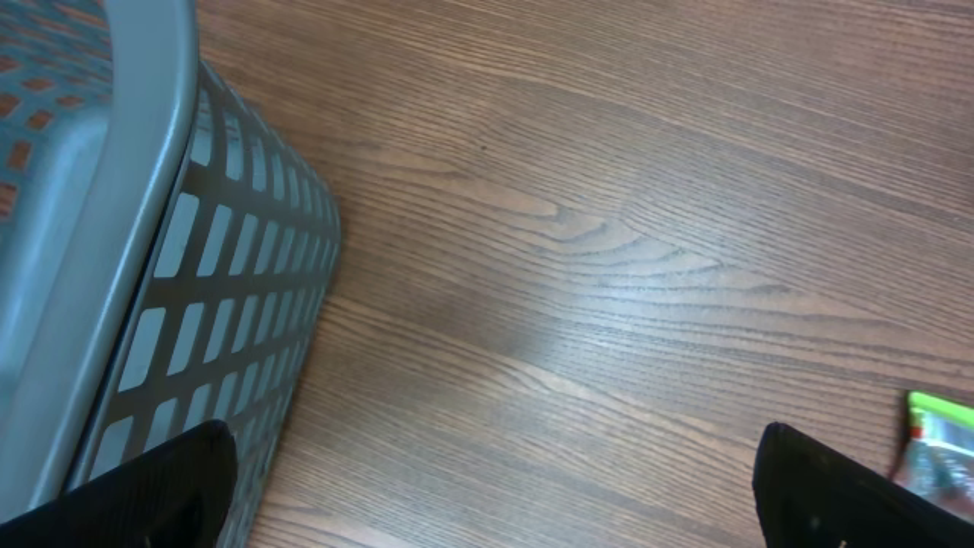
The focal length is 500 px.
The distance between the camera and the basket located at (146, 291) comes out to 14cm.
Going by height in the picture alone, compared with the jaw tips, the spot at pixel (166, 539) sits lower.
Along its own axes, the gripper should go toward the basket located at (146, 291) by 10cm to the left and 1cm up.
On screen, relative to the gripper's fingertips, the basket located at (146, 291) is higher.
